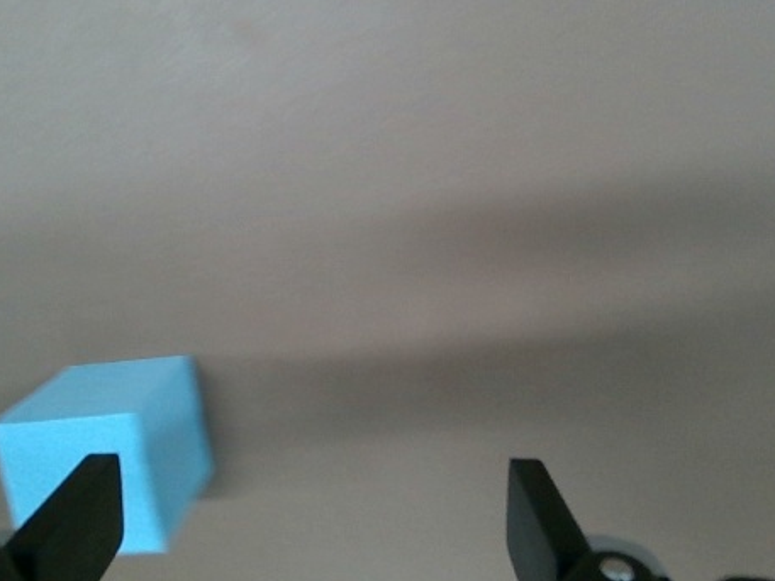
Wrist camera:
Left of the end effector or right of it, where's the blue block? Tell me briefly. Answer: Left for the blue block.
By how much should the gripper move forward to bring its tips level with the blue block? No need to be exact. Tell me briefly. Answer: Around 9 cm forward.
